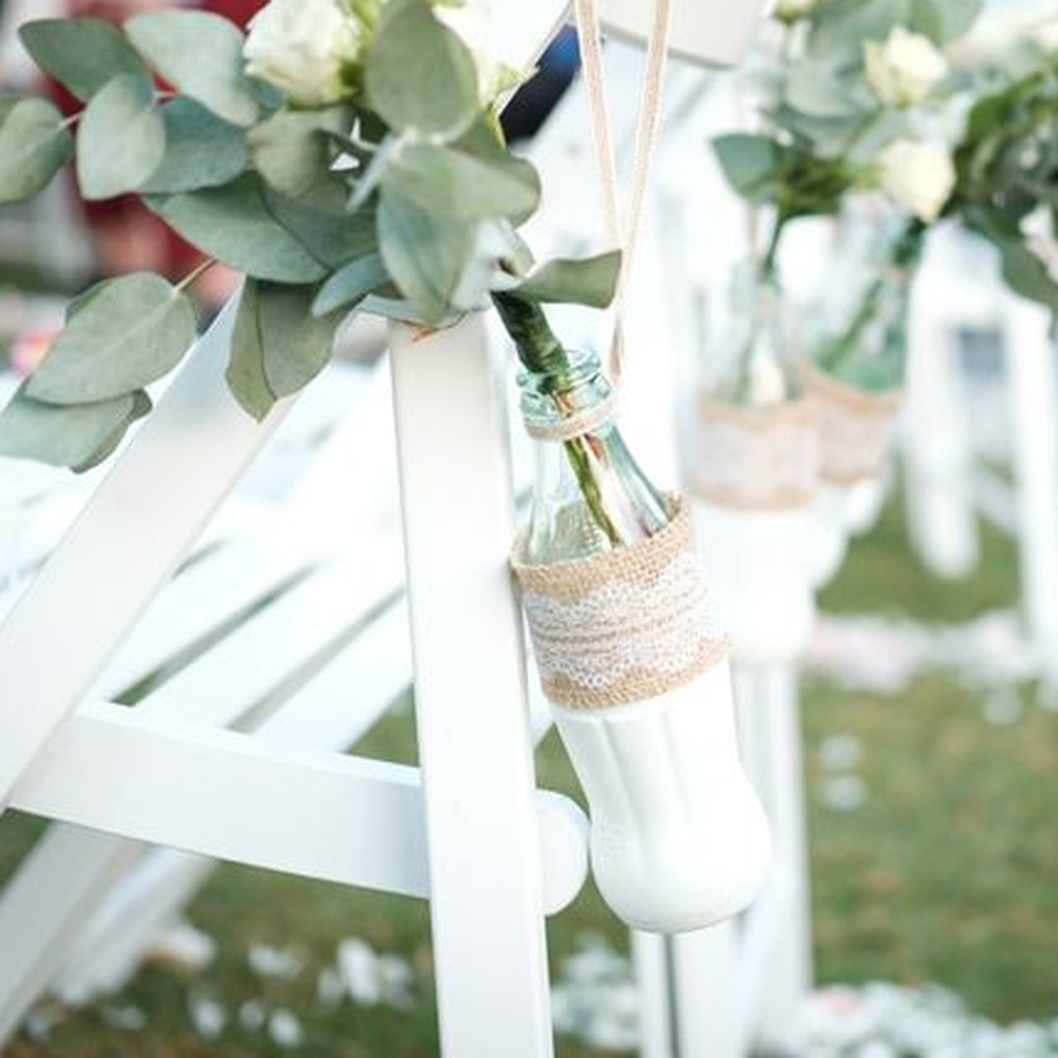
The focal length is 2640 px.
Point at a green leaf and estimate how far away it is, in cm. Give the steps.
Position in the image: (237, 230)
Edge pixels: (146, 196), (324, 274)
Span in pixels = √((324 − 146)² + (274 − 196)²) = 194 px
Real span ≈ 6.1 cm
Distance = focal length × real span / span in pixels = 2640 × 6.1 / 194 = 83.0 cm
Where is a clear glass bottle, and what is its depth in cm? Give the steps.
Position in the image: (583, 469)
Edge pixels: (568, 353), (598, 553)
Span in pixels = √((598 − 568)² + (553 − 353)²) = 202 px
Real span ≈ 6.6 cm
Distance = focal length × real span / span in pixels = 2640 × 6.6 / 202 = 86.3 cm
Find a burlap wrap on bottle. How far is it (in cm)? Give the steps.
Position in the image: (622, 620)
Edge pixels: (536, 654), (706, 588)
Span in pixels = √((706 − 536)² + (654 − 588)²) = 182 px
Real span ≈ 5.9 cm
Distance = focal length × real span / span in pixels = 2640 × 5.9 / 182 = 85.6 cm
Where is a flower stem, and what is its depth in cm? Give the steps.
Position in the image: (561, 383)
Edge pixels: (509, 294), (615, 543)
Span in pixels = √((615 − 509)² + (543 − 294)²) = 271 px
Real span ≈ 8.7 cm
Distance = focal length × real span / span in pixels = 2640 × 8.7 / 271 = 84.8 cm
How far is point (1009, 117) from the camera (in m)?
1.111
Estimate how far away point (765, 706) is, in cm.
128.9
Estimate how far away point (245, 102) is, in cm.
80.7
